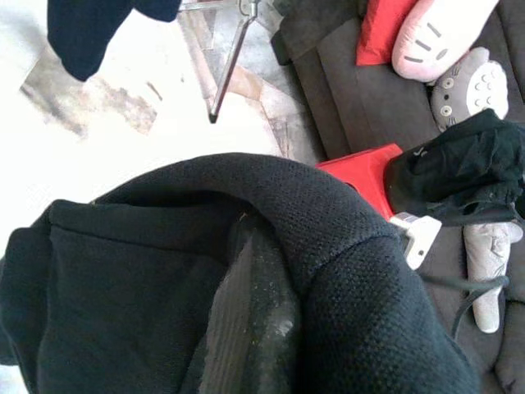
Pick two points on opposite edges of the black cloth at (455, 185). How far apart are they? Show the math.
True span ≈ 23.2 cm
Edges: (455, 125), (455, 224)
Span in the image = 224 - 125 = 99 px
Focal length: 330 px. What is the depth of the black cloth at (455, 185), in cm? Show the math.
Distance = focal length × true span / span in the image = 330 × 23.2 / 99 = 77.3 cm
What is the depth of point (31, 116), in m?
0.742
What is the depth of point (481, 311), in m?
1.110
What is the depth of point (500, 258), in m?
1.107
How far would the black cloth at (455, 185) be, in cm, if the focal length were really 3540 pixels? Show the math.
Distance = focal length × true span / span in the image = 3540 × 23.2 / 99 = 829.6 cm
